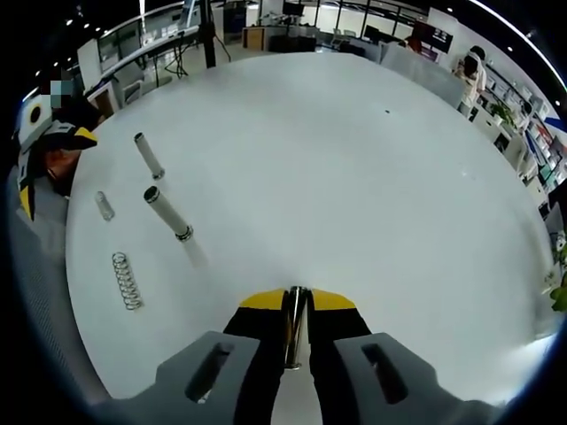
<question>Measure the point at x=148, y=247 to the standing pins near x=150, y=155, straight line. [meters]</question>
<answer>~0.092 meters</answer>
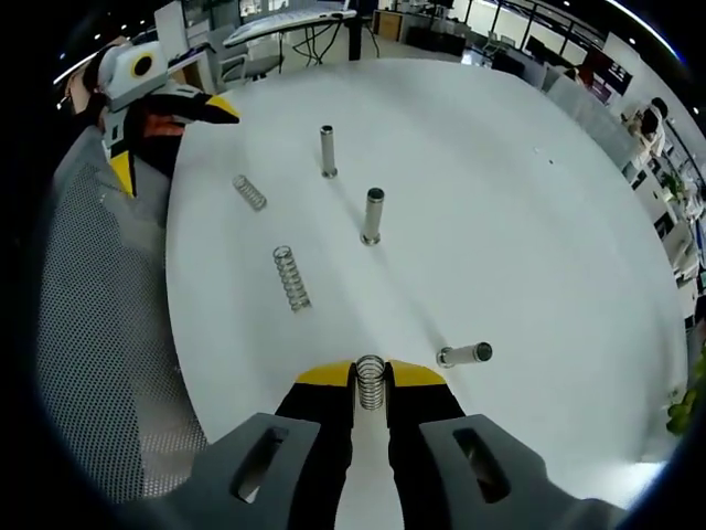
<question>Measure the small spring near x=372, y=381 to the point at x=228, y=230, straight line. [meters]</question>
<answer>~0.185 meters</answer>
